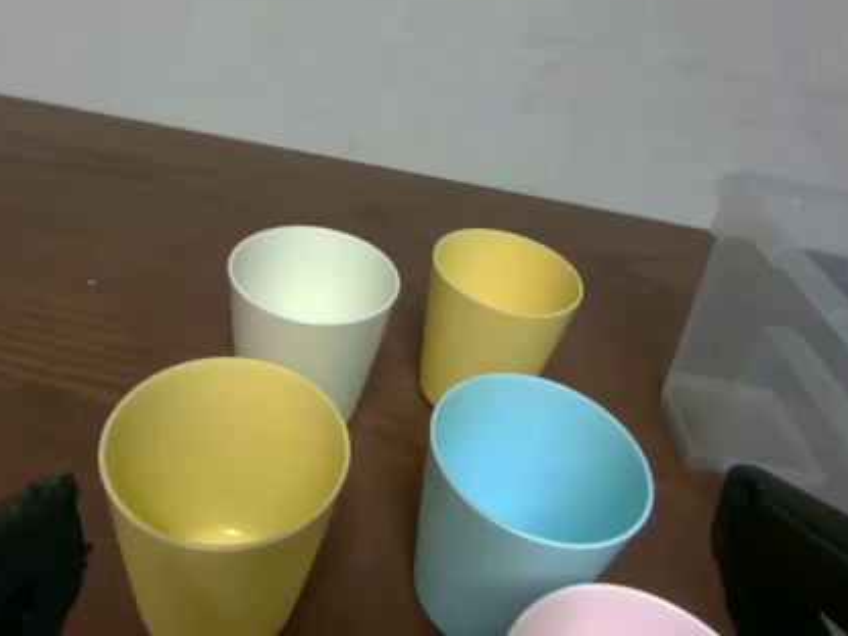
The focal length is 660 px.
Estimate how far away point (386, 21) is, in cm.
53.0
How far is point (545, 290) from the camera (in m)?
0.342
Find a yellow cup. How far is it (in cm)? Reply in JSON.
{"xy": [510, 261], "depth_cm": 35.5}
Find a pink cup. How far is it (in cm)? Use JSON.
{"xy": [614, 602], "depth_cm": 20.2}
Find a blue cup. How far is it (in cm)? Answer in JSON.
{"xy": [537, 484], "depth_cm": 27.2}
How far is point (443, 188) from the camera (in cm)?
59.2
